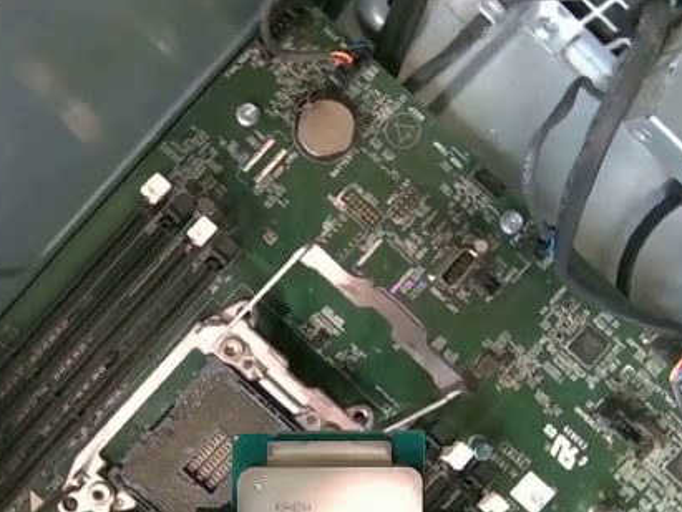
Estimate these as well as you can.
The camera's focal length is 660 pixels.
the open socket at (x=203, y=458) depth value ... 23.0 centimetres.
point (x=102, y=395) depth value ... 22.5 centimetres.
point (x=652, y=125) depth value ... 16.1 centimetres.
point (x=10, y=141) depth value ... 14.1 centimetres.
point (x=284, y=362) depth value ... 22.0 centimetres.
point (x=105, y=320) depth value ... 22.8 centimetres.
